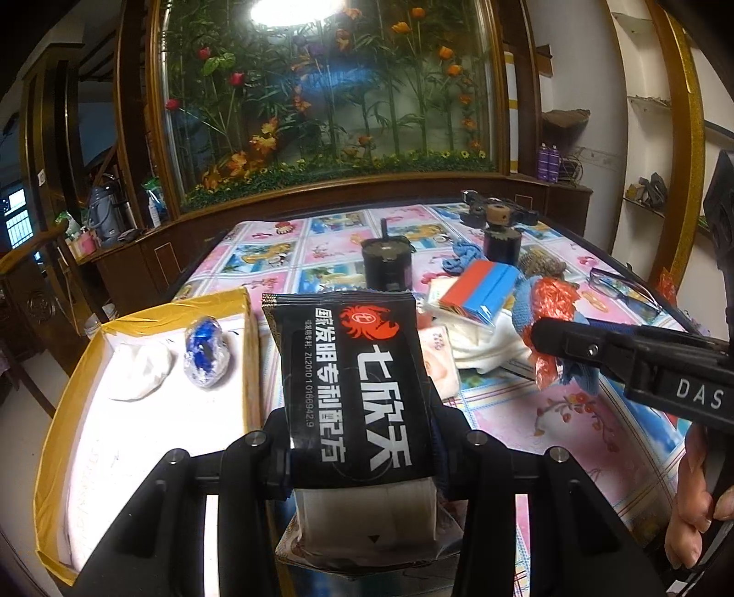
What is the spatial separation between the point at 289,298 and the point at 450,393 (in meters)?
0.139

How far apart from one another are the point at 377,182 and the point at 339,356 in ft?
4.326

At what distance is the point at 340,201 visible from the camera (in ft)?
4.227

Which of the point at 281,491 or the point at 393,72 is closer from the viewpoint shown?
the point at 281,491

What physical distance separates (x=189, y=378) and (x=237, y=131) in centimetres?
135.9

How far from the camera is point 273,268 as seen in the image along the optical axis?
449mm

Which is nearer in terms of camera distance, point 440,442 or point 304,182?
point 440,442

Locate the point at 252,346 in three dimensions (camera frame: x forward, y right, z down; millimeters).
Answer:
(248, -107, 34)

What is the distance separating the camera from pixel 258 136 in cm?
110.2

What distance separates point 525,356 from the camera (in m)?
0.209

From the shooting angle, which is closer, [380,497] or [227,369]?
[380,497]

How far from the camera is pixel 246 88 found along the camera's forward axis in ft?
3.149

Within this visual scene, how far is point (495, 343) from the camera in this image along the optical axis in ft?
0.690

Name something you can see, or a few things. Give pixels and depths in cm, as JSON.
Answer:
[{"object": "pink tissue pack", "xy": [438, 363], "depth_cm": 19.9}, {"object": "black wet-wipe packet", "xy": [349, 386], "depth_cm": 9.2}]

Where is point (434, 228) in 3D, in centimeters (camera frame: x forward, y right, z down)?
(54.2, 13.7, -16.2)

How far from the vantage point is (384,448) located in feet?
0.261

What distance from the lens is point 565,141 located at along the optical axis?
116.6 centimetres

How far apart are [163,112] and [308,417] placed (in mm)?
1684
